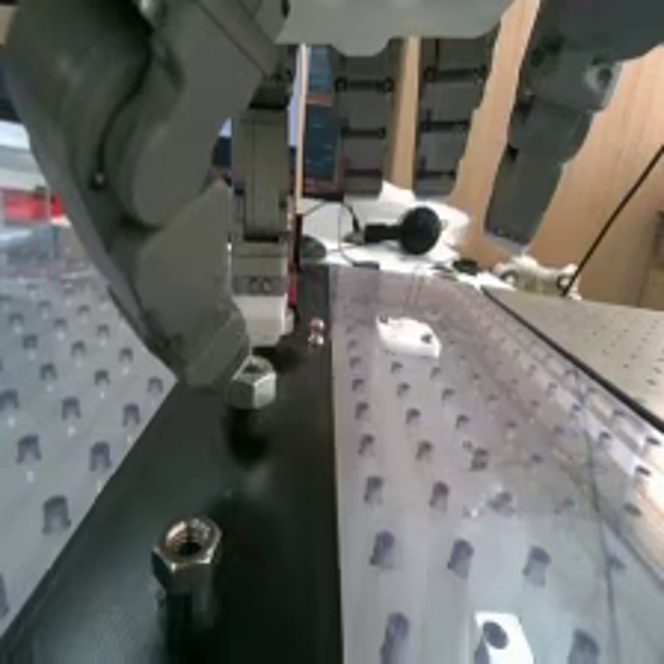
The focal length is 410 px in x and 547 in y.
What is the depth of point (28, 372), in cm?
18.1
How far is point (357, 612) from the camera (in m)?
0.103
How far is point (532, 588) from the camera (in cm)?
11.6
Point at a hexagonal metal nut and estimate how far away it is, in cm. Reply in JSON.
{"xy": [185, 555], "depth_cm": 8.9}
